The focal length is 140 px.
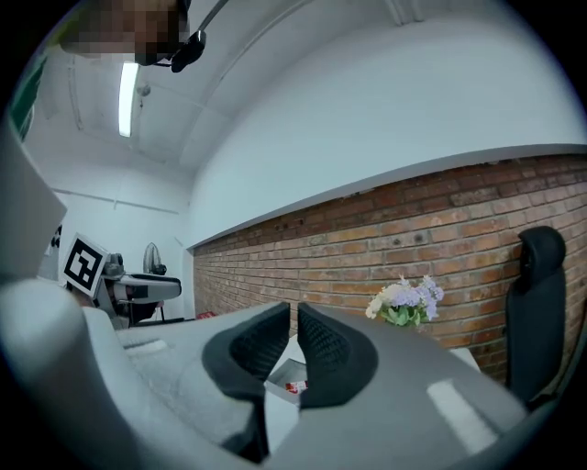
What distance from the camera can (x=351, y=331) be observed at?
62mm

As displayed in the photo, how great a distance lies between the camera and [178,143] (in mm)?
1819

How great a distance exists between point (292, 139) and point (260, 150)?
0.326m

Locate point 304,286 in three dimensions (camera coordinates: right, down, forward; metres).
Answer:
(0.058, 0.280, 0.709)

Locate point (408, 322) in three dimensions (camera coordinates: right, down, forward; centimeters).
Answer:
(38.5, 29.7, 33.8)

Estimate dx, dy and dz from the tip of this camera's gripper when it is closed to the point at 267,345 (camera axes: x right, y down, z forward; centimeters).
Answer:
(-1.1, 2.1, -3.0)

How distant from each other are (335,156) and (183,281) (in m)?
3.039

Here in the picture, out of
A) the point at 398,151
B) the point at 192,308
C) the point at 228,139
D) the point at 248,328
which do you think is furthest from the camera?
the point at 192,308

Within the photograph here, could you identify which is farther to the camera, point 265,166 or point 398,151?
point 265,166

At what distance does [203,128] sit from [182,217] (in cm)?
171.0

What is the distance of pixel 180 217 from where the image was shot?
2318 millimetres

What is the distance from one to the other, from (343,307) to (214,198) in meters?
1.586

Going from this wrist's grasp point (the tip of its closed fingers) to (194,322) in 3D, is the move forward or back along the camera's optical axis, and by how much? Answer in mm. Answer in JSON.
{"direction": "back", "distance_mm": 46}

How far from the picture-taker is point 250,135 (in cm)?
107.9

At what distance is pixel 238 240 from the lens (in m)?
1.203

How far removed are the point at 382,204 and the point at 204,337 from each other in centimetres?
65.3

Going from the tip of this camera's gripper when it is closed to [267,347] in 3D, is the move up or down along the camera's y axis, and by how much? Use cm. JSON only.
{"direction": "down", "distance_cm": 2.3}

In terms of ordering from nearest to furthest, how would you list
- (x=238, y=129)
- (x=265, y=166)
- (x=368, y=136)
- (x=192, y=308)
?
(x=368, y=136), (x=265, y=166), (x=238, y=129), (x=192, y=308)

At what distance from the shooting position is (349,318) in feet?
0.251

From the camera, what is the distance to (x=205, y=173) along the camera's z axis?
1.947 m

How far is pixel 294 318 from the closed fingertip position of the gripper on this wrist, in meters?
0.747

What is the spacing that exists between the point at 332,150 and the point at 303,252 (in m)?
0.527

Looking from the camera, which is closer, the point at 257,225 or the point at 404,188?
the point at 404,188

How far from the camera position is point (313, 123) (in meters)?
0.625

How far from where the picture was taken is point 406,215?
17.91 inches

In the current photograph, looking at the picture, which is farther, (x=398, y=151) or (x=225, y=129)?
(x=225, y=129)

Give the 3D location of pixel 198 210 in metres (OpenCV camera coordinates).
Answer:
(-1.436, -0.356, 1.828)
